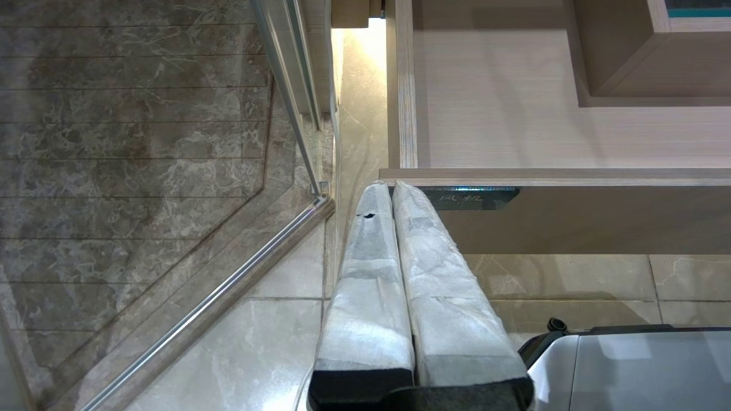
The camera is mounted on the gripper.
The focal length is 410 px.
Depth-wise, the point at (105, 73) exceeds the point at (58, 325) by 16 cm.
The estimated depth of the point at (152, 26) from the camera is 81 cm.
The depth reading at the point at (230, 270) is 65 cm.
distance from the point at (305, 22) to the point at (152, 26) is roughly 48 cm
